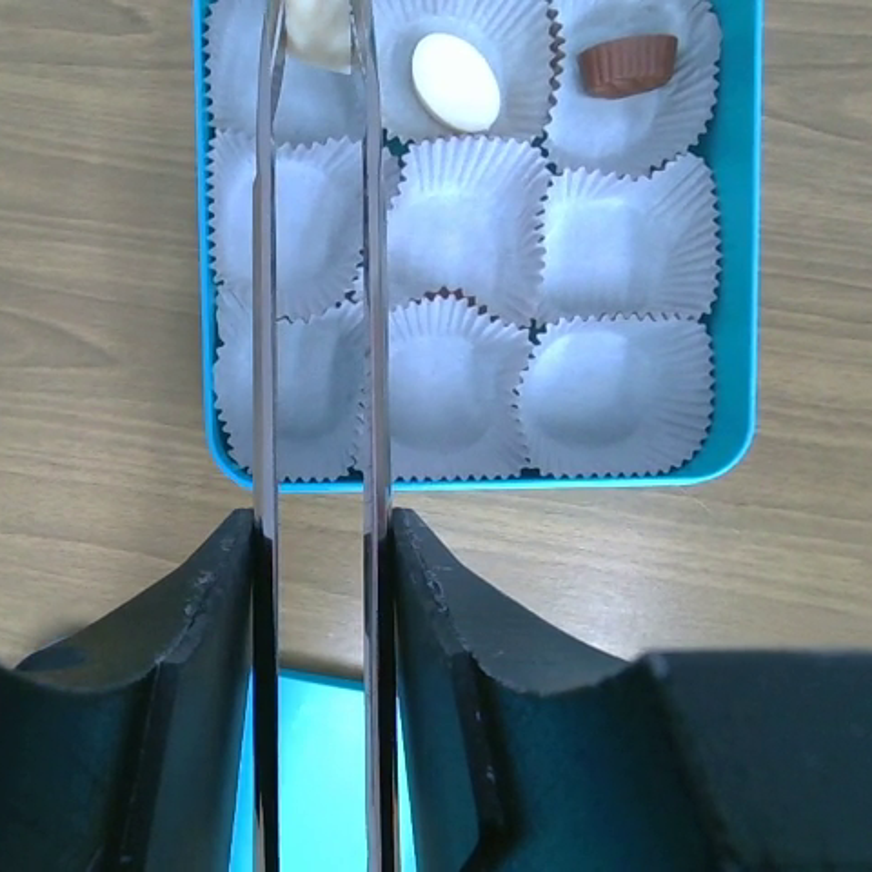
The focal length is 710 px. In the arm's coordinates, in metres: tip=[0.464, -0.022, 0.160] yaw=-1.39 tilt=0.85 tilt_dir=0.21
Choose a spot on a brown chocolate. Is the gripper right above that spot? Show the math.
Brown chocolate: at (629, 62)
Spot straight below the gripper: (336, 483)
Gap right in the image ≈ 0.108 m
Gap up in the image ≈ 0.151 m
Image right, in the arm's axes = (cos(yaw), sin(yaw)) = (cos(-1.39), sin(-1.39)) = (0.180, -0.984)
Image up, in the arm's axes = (-sin(yaw), cos(yaw)) = (0.984, 0.180)
Move = gap right × image right + gap up × image up = 0.108 × (0.180, -0.984) + 0.151 × (0.984, 0.180) = (0.168, -0.079) m
New position = tip + move = (0.464, -0.022) + (0.168, -0.079) = (0.632, -0.101) m
Length of the move = √(0.168² + (-0.079)²) = 0.186 m
Lined up (within 0.02 m)? 0.186 ≥ 0.02, so no
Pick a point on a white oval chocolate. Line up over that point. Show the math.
White oval chocolate: at (453, 82)
Spot straight below the gripper: (336, 483)
Gap right in the image ≈ 0.044 m
Gap up in the image ≈ 0.145 m
Image right, in the arm's axes = (cos(yaw), sin(yaw)) = (cos(-1.39), sin(-1.39)) = (0.180, -0.984)
Image up, in the arm's axes = (-sin(yaw), cos(yaw)) = (0.984, 0.180)
Move = gap right × image right + gap up × image up = 0.044 × (0.180, -0.984) + 0.145 × (0.984, 0.180) = (0.151, -0.017) m
New position = tip + move = (0.464, -0.022) + (0.151, -0.017) = (0.615, -0.039) m
Length of the move = √(0.151² + (-0.017)²) = 0.152 m
Lined up to begin with (within 0.02 m)? 0.152 ≥ 0.02, so no
